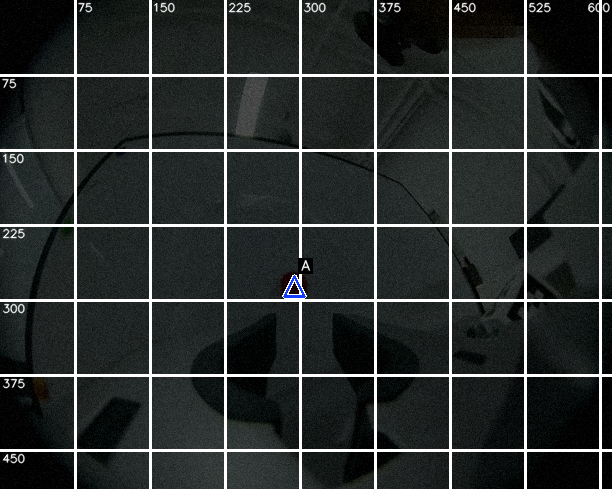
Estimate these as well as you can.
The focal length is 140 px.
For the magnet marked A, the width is 2.9 centimetres.
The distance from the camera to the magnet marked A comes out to 14.8 centimetres.
